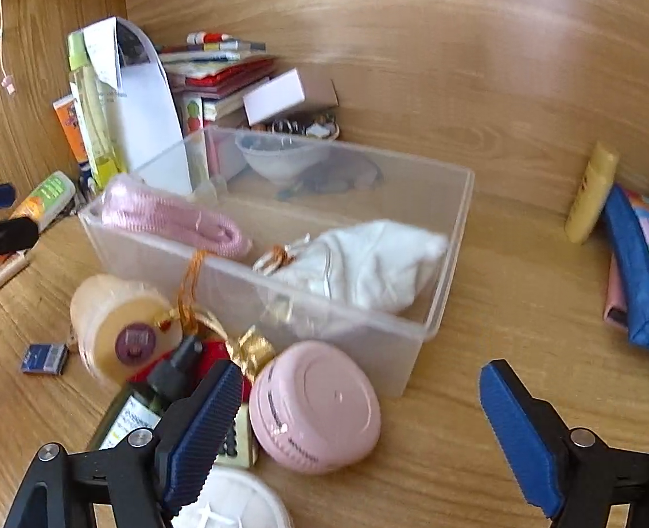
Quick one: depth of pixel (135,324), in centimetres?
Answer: Maybe 18.3 centimetres.
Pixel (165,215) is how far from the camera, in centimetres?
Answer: About 20.1 centimetres.
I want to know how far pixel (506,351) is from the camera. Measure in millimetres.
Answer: That's 210 millimetres.
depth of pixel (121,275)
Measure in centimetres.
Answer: Roughly 26.1 centimetres.
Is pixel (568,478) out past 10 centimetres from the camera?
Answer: nope
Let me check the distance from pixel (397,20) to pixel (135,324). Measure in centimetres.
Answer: Around 34.0 centimetres, point to point.
